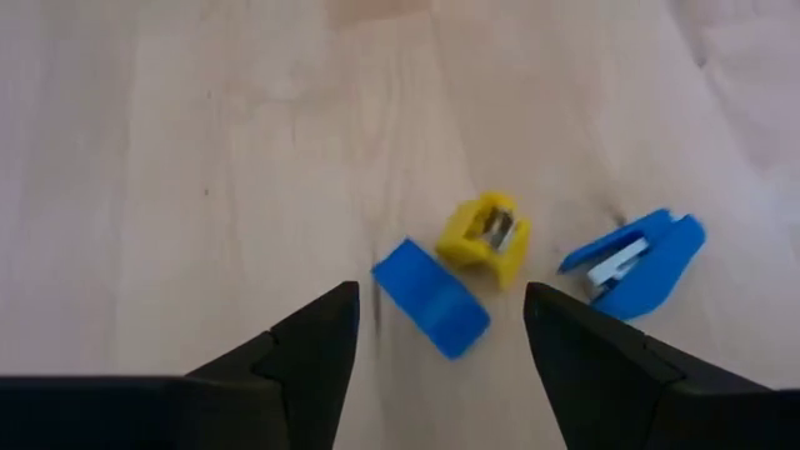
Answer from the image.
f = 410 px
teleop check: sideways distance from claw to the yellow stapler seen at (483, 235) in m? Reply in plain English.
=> To be in line with the yellow stapler seen at (483, 235), the fingertips should slide 0.015 m right.
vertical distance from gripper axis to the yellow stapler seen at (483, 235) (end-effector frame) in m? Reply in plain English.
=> Aligning the fingers with the yellow stapler seen at (483, 235), as seen in the wrist camera, takes a vertical move of 0.010 m up.
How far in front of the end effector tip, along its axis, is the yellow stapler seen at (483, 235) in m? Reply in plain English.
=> Projected onto the approach axis, the distance from the fingertips to the yellow stapler seen at (483, 235) comes to 0.023 m.
